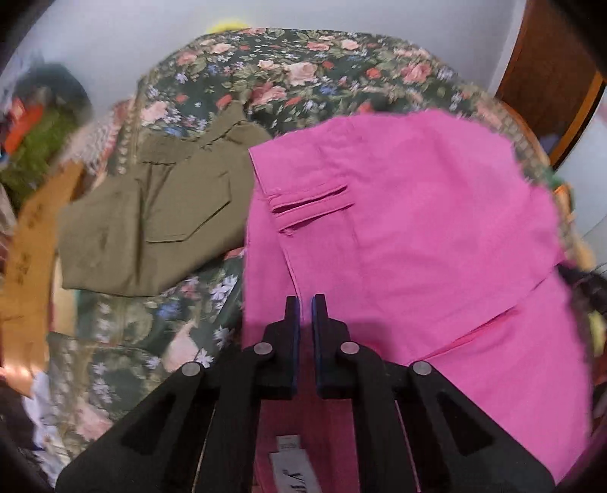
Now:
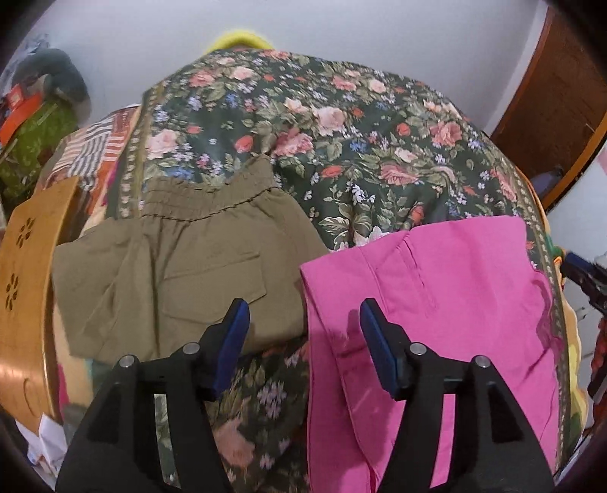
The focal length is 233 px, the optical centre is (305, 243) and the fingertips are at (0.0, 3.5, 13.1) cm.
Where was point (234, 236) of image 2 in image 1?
[208, 164]
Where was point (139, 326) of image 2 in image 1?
[123, 255]
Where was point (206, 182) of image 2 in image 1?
[192, 136]
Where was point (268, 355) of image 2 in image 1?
[228, 258]
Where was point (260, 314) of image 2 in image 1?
[223, 220]
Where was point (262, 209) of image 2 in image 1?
[233, 140]
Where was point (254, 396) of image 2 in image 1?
[207, 295]
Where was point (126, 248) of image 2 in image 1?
[119, 196]
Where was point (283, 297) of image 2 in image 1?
[244, 200]
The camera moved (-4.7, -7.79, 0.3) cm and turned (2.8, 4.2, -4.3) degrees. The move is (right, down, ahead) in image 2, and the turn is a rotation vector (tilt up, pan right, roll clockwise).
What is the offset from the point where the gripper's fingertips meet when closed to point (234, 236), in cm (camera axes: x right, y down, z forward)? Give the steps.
Match in image 1: (208, 164)
Lens distortion: too large to triangulate
Estimated depth ~ 22.5 cm
Right of the camera ~ -7.1 cm
Down from the camera ~ -0.7 cm
Offset = (right, down, depth) - fingertips = (-7.1, -0.7, 22.5) - (0.0, 3.5, 13.1) = (-7.1, -4.2, 9.4) cm
Between the fingers? no
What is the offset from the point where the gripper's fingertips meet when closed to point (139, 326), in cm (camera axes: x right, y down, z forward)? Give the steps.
Match in image 1: (123, 255)
Lens distortion: too large to triangulate
Estimated depth ~ 18.1 cm
Right of the camera ~ -16.9 cm
Down from the camera ~ 8.4 cm
Offset = (right, down, depth) - fingertips = (-16.9, 8.4, 18.1) - (0.0, 3.5, 13.1) = (-16.9, 4.9, 5.0) cm
Between the fingers? no
